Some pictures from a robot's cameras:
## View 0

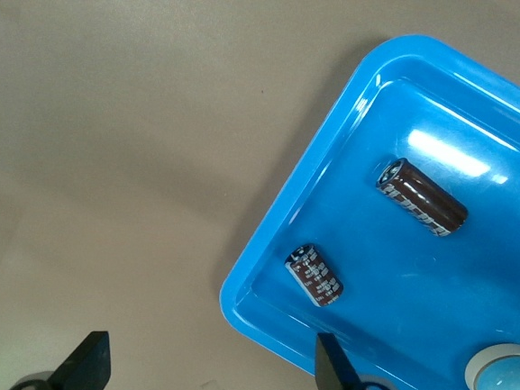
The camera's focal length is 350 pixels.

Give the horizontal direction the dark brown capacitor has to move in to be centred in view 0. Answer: left
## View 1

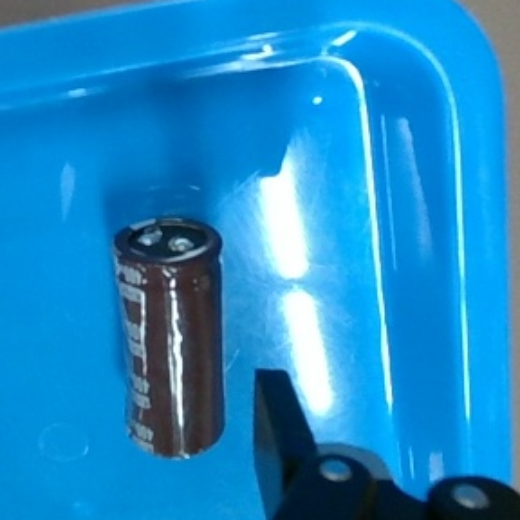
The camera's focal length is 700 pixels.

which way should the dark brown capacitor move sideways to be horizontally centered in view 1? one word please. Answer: right
